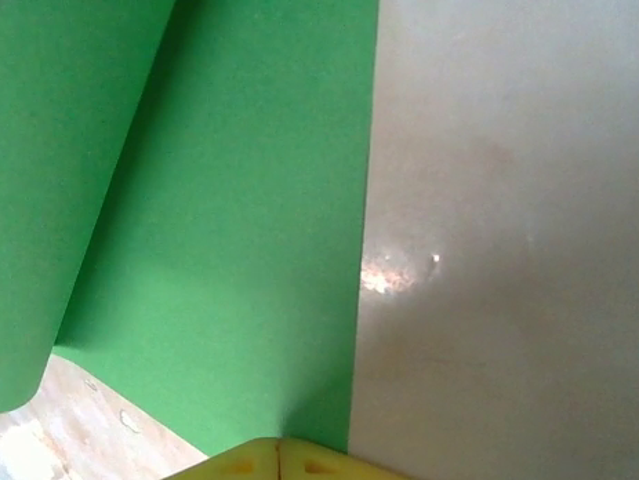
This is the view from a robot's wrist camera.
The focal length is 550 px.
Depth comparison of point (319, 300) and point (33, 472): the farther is point (33, 472).
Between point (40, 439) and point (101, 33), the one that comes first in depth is point (101, 33).
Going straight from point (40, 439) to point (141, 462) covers 0.064 m.
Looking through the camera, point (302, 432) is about 0.088 m away.
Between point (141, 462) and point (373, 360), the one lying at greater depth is point (141, 462).
